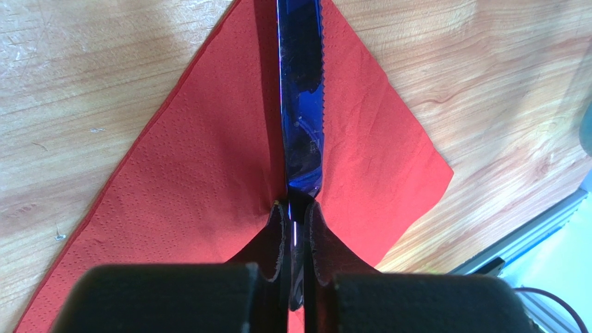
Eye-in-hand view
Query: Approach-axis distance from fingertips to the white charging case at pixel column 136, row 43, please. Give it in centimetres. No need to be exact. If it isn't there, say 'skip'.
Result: skip
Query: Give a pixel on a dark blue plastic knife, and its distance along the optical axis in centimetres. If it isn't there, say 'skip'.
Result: column 300, row 104, 11 cm
